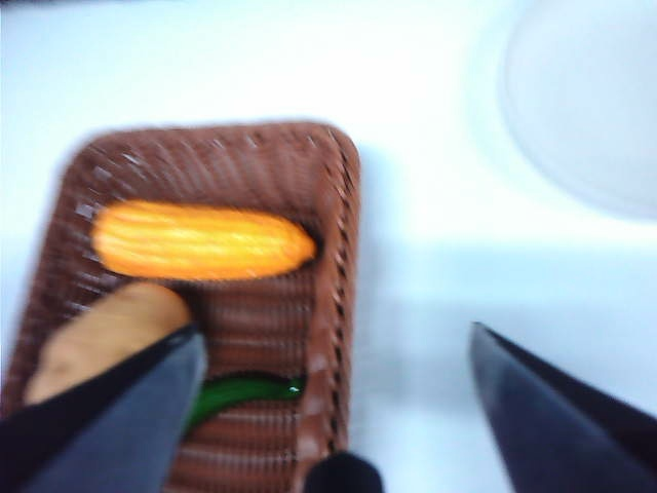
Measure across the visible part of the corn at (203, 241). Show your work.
Actual size ~ 4.5 cm
Edges: (200, 281), (207, 207)
Size in the image = sqrt((207 - 200)**2 + (281 - 207)**2) = 74 px
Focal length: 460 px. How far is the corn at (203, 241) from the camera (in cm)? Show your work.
Distance = focal length * actual size / size in the image = 460 * 4.5 / 74 = 28.0 cm
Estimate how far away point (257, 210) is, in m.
0.327
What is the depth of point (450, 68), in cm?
35.3
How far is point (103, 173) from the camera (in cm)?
30.9
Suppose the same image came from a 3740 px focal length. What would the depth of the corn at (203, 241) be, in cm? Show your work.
Distance = focal length * actual size / size in the image = 3740 * 4.5 / 74 = 227.4 cm
